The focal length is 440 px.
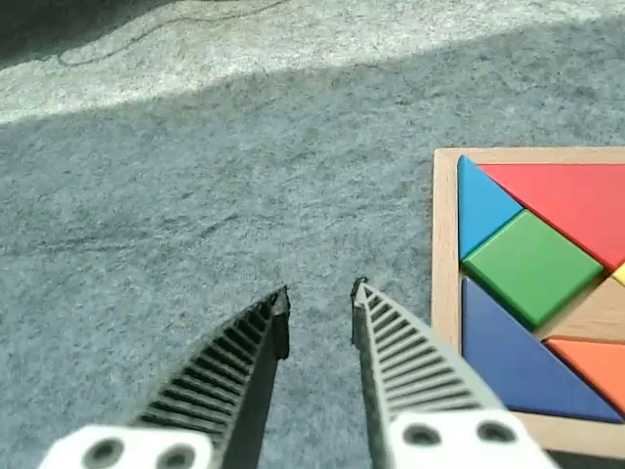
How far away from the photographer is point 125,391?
184 mm

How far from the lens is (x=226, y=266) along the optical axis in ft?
0.667

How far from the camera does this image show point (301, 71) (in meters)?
0.258

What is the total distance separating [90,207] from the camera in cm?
23.2

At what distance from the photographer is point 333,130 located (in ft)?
0.751

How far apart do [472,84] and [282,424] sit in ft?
0.607

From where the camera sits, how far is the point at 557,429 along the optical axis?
0.462ft

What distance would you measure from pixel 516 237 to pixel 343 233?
71mm

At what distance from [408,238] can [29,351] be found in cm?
17.9

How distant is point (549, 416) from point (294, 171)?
5.82 inches

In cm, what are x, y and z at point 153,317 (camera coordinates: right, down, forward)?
(-7.1, 3.7, 19.8)

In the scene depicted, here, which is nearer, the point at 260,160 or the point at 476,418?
the point at 476,418

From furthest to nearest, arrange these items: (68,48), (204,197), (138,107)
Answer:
(68,48), (138,107), (204,197)

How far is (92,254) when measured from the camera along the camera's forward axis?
0.726 ft

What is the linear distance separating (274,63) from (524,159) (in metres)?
0.154

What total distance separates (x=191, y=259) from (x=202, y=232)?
0.015 metres

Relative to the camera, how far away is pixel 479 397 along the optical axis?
0.272 feet

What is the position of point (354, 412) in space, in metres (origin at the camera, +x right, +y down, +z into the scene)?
(0.016, 0.066, 0.163)

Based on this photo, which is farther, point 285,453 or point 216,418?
point 285,453

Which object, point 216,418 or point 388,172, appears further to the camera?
point 388,172

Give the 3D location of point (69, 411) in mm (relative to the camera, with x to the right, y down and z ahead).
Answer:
(-101, 74, 184)

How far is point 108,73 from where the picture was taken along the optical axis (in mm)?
293

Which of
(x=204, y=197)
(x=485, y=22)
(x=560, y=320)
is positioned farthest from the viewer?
(x=485, y=22)
